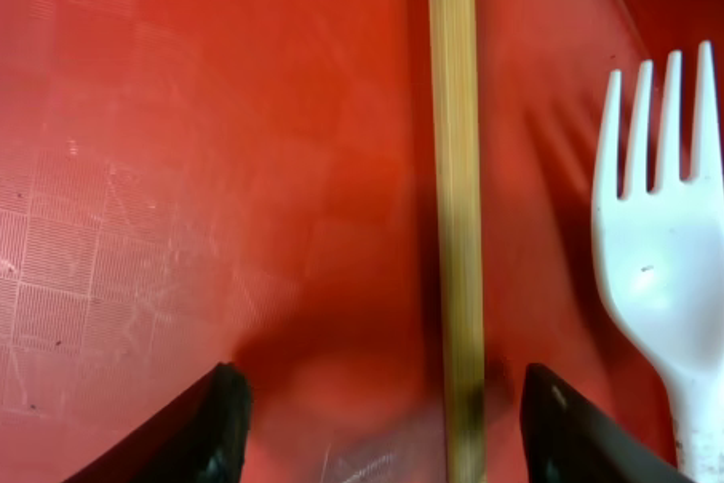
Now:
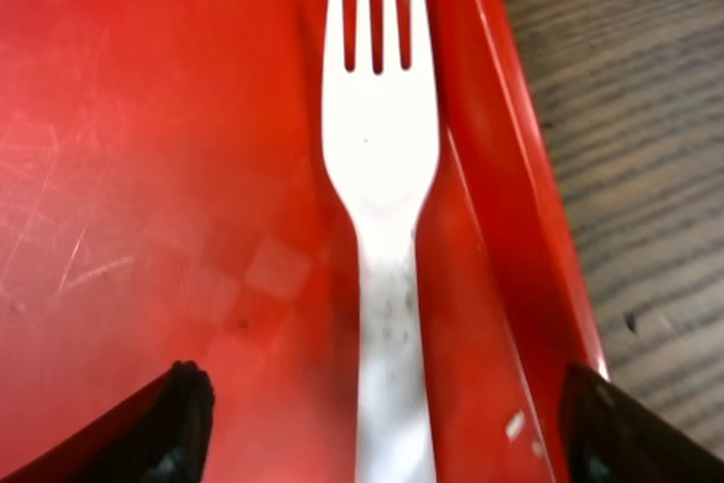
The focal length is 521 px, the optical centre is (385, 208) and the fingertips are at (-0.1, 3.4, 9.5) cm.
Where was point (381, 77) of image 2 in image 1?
[659, 195]
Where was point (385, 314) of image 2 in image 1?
[720, 468]
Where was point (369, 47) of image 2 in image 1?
[644, 163]
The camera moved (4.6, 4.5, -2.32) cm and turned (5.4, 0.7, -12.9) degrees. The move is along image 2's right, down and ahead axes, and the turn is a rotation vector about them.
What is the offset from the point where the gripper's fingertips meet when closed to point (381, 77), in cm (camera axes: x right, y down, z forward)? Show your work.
In image 1: (659, 195)
Lens distortion: small
With the camera's turn undone = (659, 195) rotated by (-5.4, -0.7, 12.9) degrees = (643, 305)
Parallax in x = 643 - 381 = 262 px
Pixels from centre = 643 - 385 = 258 px
Depth = (focal length × move right - pixels from centre × move ahead) / parallax = (521 × 4.6 - 258 × (-2.32)) / 262 = (2396.6 - (-598.56)) / 262 = 2995.16 / 262 = 11.4 cm
Right of the camera = (x - centre x) × depth / focal length = (381 - 385) × 11.4 / 521 = -0.1 cm
Down from the camera = (y - centre y) × depth / focal length = (77 - 208) × 11.4 / 521 = -2.9 cm
Offset = (right, down, depth) - fingertips = (-0.1, -2.9, 11.4) - (-0.1, 3.4, 9.5) = (0.0, -6.3, 1.9) cm
Between the fingers? no
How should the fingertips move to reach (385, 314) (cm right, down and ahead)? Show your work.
In image 1: (720, 468)
Lens distortion: small
With the camera's turn undone = (720, 468) rotated by (-5.4, -0.7, 12.9) degrees = (656, 603)
Parallax in y = 603 - 314 = 289 px
Pixels from centre = 603 - 208 = 395 px
Depth = (focal length × move down - pixels from centre × move ahead) / parallax = (521 × 4.5 - 395 × (-2.32)) / 289 = (2344.5 - (-916.4)) / 289 = 3260.9 / 289 = 11.3 cm
Right of the camera = (x - centre x) × depth / focal length = (385 - 385) × 11.3 / 521 = 0.0 cm
Down from the camera = (y - centre y) × depth / focal length = (314 - 208) × 11.3 / 521 = 2.3 cm
Offset = (right, down, depth) - fingertips = (0.0, 2.3, 11.3) - (-0.1, 3.4, 9.5) = (0.1, -1.1, 1.8) cm
Between the fingers? no
